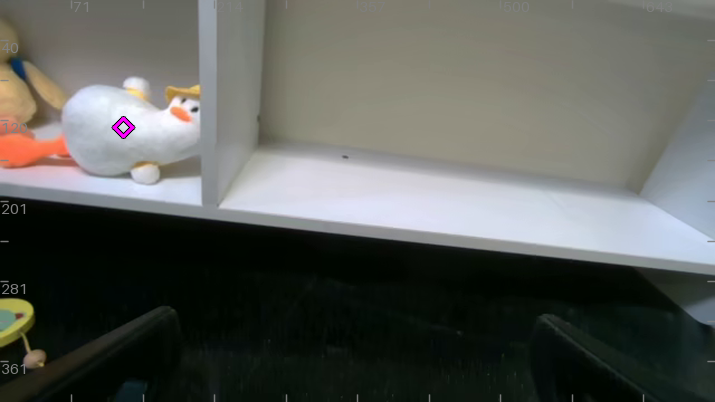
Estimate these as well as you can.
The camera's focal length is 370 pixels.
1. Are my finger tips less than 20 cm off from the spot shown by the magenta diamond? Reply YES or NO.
NO
